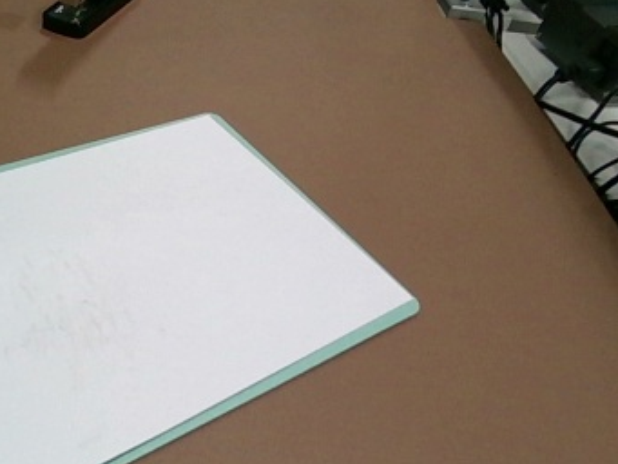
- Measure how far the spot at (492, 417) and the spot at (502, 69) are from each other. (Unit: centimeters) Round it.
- Roughly 41 centimeters.
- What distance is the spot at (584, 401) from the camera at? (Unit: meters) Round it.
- Roughly 0.39 meters.
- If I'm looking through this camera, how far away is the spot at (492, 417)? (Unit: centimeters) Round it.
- Roughly 36 centimeters.
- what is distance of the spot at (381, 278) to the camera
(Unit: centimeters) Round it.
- Roughly 42 centimeters.
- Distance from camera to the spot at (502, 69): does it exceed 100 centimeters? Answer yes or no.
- No.
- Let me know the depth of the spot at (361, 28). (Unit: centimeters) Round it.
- Roughly 69 centimeters.
